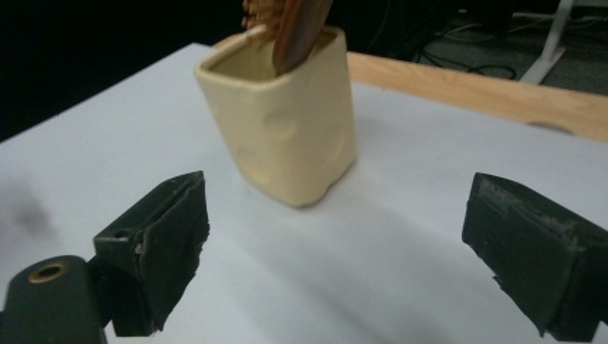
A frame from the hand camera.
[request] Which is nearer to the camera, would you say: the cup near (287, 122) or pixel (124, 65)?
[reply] cup near (287, 122)
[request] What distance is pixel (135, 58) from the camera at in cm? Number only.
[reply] 110.1
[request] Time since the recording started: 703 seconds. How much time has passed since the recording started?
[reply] 703 seconds
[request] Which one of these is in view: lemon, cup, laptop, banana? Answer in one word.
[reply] Cup
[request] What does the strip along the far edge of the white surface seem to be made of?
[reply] It seems to be made of wood.
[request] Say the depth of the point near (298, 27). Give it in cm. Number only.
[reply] 15.1
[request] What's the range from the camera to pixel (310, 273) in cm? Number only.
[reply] 20.3
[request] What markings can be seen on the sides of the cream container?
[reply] It has shallow round dents on its sides.
